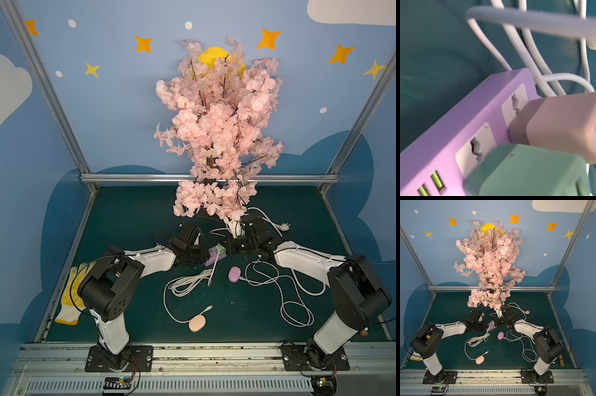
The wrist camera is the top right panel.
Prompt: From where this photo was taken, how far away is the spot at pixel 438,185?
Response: 3.7 in.

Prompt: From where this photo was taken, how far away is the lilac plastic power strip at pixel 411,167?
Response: 3.6 in.

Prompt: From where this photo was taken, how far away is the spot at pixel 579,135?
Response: 5.0 in.

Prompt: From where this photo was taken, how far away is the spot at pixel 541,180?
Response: 4.0 in.

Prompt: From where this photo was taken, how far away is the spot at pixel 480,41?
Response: 6.7 in.

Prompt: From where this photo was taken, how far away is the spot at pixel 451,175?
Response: 4.0 in.

